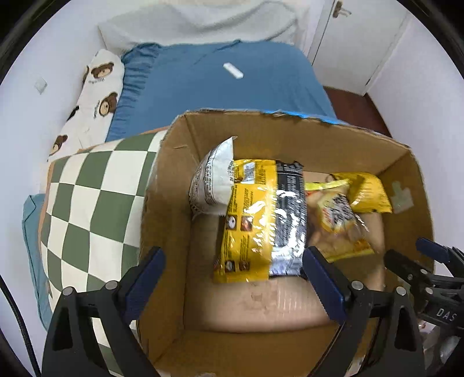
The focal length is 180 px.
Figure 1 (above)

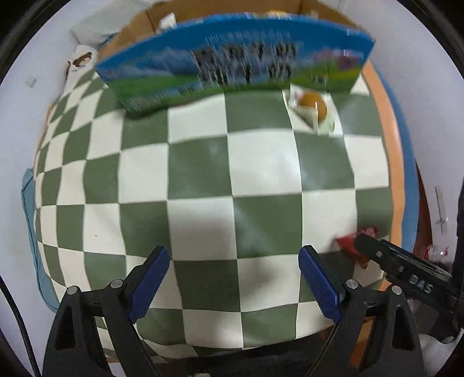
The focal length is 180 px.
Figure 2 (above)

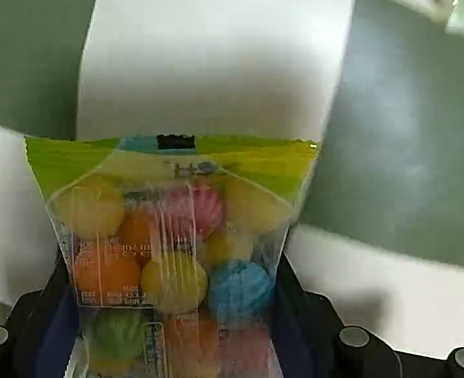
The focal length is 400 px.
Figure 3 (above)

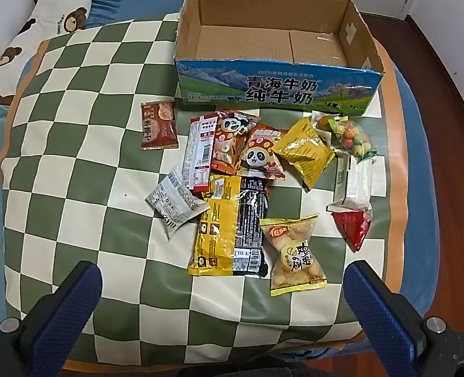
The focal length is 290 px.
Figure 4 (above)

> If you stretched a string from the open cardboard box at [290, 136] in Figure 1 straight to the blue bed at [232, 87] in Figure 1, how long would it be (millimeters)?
737
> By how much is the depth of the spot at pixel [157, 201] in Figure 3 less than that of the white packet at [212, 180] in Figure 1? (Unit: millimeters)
89
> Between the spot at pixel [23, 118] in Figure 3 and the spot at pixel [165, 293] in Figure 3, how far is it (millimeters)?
88
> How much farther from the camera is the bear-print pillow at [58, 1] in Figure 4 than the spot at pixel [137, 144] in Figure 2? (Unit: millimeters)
777
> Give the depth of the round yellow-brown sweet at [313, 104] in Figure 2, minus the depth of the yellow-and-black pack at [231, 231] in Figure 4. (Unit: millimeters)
-241
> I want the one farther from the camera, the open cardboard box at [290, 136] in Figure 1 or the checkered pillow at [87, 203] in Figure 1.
checkered pillow
